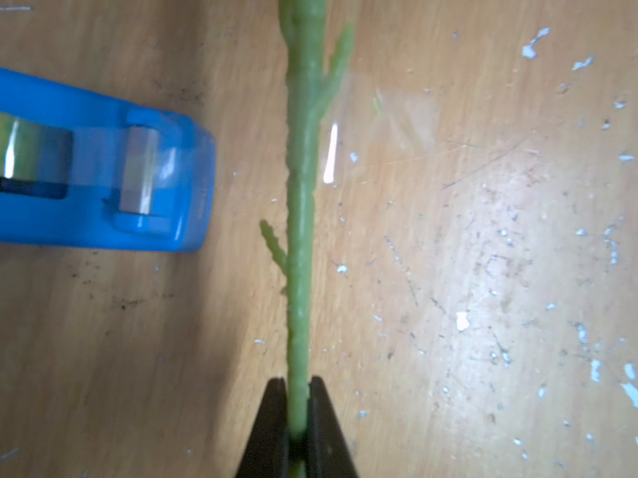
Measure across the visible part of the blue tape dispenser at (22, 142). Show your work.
Real size ≈ 5.0 cm
Opposite edges: (13, 242), (29, 76)
Size in the image = √((29 - 13)² + (242 - 76)²) = 167 px
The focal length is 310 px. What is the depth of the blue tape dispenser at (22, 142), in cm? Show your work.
Distance from the camera = focal length · real size / size in the image = 310 · 5.0 / 167 = 9.3 cm
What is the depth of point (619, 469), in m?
0.135
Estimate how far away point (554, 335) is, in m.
0.137
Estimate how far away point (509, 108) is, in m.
0.141
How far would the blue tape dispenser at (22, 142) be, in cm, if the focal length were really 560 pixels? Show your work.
Distance from the camera = focal length · real size / size in the image = 560 · 5.0 / 167 = 16.8 cm
